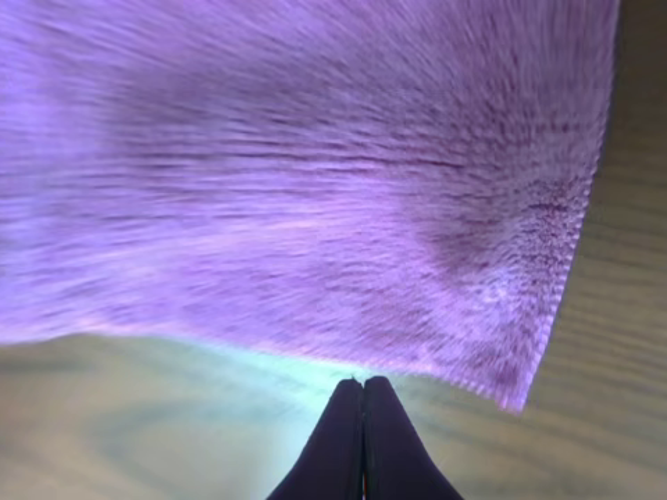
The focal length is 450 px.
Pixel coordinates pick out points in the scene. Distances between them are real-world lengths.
est. distance the spot at pixel column 395, row 429 to the spot at pixel column 257, row 139: 91 millimetres
camera-nearest of the spot at pixel column 651, row 22 and the spot at pixel column 395, row 429: the spot at pixel column 395, row 429
the spot at pixel column 231, row 72 camera distance: 126 millimetres
